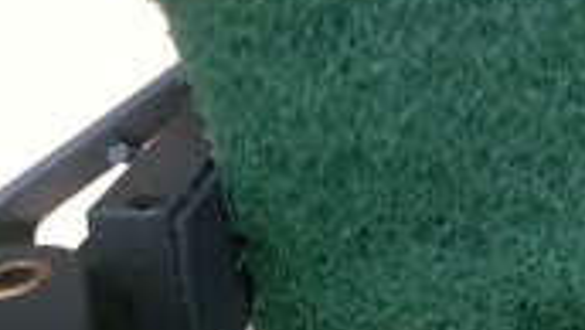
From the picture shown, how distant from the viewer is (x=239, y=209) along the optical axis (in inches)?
2.90

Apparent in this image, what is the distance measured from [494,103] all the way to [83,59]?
0.574 feet

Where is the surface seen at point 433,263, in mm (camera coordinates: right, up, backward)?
(13, -9, -69)

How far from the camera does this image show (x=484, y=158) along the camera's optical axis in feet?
0.209

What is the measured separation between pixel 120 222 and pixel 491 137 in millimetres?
33

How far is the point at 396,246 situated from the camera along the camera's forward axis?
0.069 metres

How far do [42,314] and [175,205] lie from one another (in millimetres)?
13

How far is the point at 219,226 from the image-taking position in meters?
0.074

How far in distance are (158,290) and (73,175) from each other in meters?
0.023

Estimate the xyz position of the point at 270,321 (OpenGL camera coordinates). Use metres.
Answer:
(-0.002, -0.015, -0.077)

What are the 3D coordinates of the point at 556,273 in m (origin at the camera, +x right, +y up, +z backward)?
(0.024, -0.010, -0.066)

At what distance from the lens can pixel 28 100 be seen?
22.1cm

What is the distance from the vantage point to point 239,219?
7.4cm

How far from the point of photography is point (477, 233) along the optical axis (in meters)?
0.067

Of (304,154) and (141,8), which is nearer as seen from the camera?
(304,154)

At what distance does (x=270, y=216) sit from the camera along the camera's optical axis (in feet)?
0.235

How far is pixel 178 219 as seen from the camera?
7.0cm

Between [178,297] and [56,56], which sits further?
[56,56]

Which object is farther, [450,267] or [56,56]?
[56,56]
